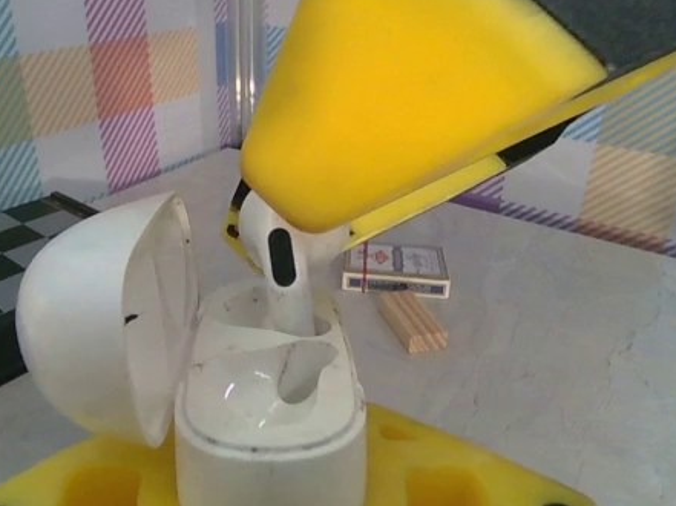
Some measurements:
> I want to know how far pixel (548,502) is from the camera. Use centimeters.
Approximately 6.6 centimeters.
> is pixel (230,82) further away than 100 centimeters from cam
no
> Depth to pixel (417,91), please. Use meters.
Estimated at 0.065 meters.
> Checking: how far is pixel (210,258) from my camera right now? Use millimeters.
554 millimeters, roughly.
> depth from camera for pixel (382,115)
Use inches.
I'd say 2.6 inches.
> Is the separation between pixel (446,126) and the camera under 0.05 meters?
no
